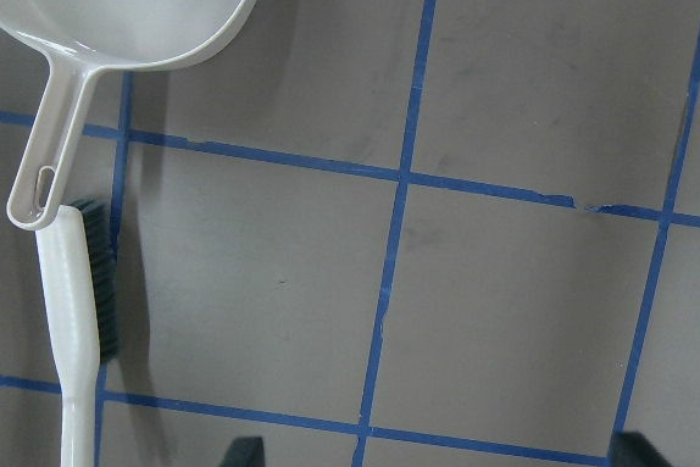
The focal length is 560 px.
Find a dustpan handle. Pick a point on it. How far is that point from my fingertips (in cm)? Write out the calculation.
Where the fingertips would meet: pixel (435, 450), depth ≈ 16.0 cm
Dustpan handle: pixel (42, 176), depth ≈ 40.3 cm
Forward = object depth - fingertip depth = 40.3 - 16.0 = 24.3 cm
Right of the fingertips ≈ -26.6 cm
Down from the fingertips ≈ -10.5 cm
Straight-line distance = sqrt(forward^2 + right^2 + down^2) = sqrt(24.3^2 + (-26.6)^2 + (-10.5)^2) = 37.5 cm
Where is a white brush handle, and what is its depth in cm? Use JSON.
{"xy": [64, 254], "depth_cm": 43.9}
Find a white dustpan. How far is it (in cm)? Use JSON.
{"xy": [101, 11], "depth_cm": 46.9}
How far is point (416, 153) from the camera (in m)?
0.490
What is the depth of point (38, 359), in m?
0.511
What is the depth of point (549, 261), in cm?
50.6
